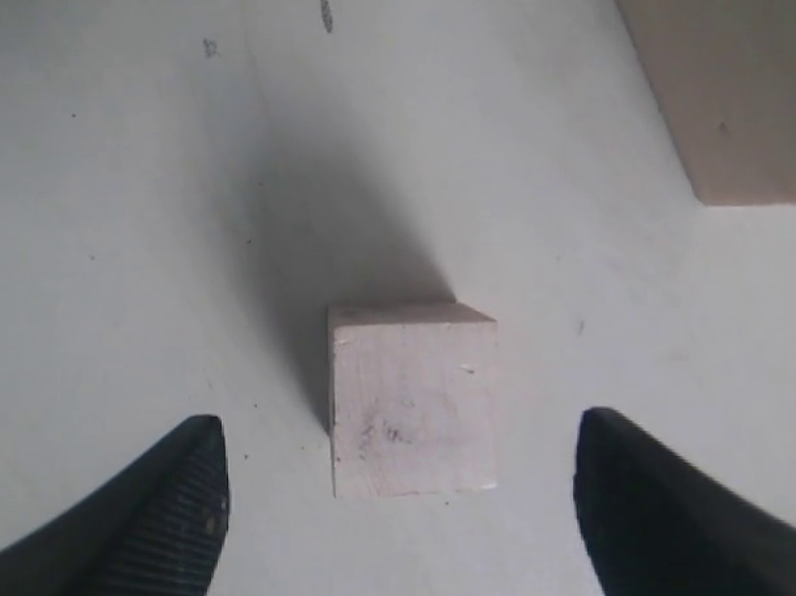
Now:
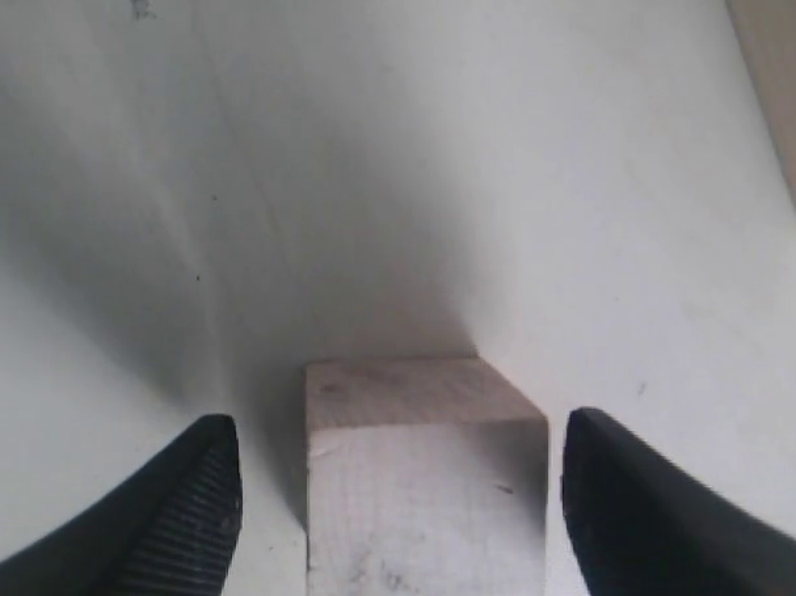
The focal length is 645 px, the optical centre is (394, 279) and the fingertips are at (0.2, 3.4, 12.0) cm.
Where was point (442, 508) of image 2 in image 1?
[425, 383]
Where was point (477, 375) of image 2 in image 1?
[454, 309]
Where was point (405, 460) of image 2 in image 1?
[400, 348]
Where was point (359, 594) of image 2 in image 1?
[369, 442]
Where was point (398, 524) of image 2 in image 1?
[395, 394]
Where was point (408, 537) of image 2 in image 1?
[402, 403]
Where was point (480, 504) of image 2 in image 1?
[451, 382]
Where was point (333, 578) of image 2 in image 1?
[351, 430]
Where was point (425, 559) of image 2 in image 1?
[414, 419]
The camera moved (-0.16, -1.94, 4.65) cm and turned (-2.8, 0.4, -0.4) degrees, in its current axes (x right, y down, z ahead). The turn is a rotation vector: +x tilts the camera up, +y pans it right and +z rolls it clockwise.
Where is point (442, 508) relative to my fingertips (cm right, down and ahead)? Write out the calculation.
Match in image 1: (425, 383)
Lens distortion: small
With the camera's turn undone = (425, 383) rotated by (2.8, -0.4, 0.4) degrees = (420, 351)
Disparity in y = 351 - 508 = -157 px
Pixels from centre = 351 - 279 = 72 px
Depth = (focal length * move down - pixels from centre * move ahead) / disparity = (645 * (-1.94) - 72 * 4.65) / (-157) = (-1251.3 - 334.8) / (-157) = -1586.1 / (-157) = 10.1 cm
Right of the camera = (x - centre x) * depth / focal length = (442 - 394) * 10.1 / 645 = 0.8 cm
Down from the camera = (y - centre y) * depth / focal length = (508 - 279) * 10.1 / 645 = 3.6 cm
From the fingertips = (right, down, depth) - fingertips = (0.8, 3.6, 10.1) - (0.2, 3.4, 12.0) = (0.6, 0.2, -1.9) cm
If I closed now, would that point be between the fingertips? yes
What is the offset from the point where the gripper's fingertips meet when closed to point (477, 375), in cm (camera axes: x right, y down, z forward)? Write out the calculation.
Match in image 1: (454, 309)
Lens distortion: small
With the camera's turn undone = (454, 309) rotated by (2.8, -0.4, 0.4) degrees = (449, 278)
Disparity in y = 278 - 375 = -97 px
Pixels from centre = 278 - 279 = -1 px
Depth = (focal length * move down - pixels from centre * move ahead) / disparity = (645 * (-1.94) - (-1) * 4.65) / (-97) = (-1251.3 - (-4.65)) / (-97) = -1246.65 / (-97) = 12.9 cm
Right of the camera = (x - centre x) * depth / focal length = (477 - 394) * 12.9 / 645 = 1.7 cm
Down from the camera = (y - centre y) * depth / focal length = (375 - 279) * 12.9 / 645 = 1.9 cm
From the fingertips = (right, down, depth) - fingertips = (1.7, 1.9, 12.9) - (0.2, 3.4, 12.0) = (1.5, -1.5, 0.9) cm
If I closed now, would that point be between the fingertips? maybe
